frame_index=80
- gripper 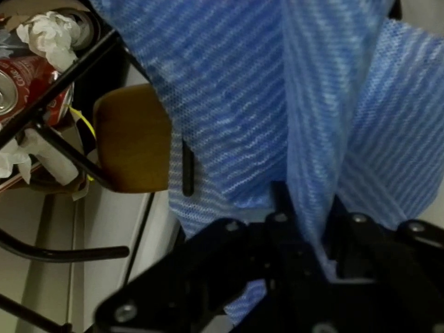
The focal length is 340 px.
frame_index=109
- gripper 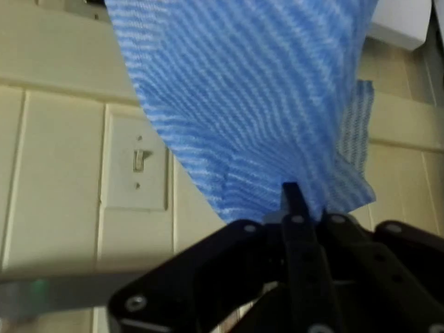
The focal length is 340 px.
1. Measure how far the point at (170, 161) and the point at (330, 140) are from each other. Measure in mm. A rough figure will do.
288 mm.
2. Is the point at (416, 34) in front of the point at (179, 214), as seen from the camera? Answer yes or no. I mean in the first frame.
Yes.
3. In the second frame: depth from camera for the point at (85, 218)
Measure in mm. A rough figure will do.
364 mm.
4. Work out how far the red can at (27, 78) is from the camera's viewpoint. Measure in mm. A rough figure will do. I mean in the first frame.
393 mm.
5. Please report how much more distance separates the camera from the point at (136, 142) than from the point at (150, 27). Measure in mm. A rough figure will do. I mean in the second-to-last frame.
41 mm.
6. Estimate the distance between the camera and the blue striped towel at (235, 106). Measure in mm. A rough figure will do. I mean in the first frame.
165 mm.
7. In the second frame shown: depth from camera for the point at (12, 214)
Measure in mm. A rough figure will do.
339 mm.
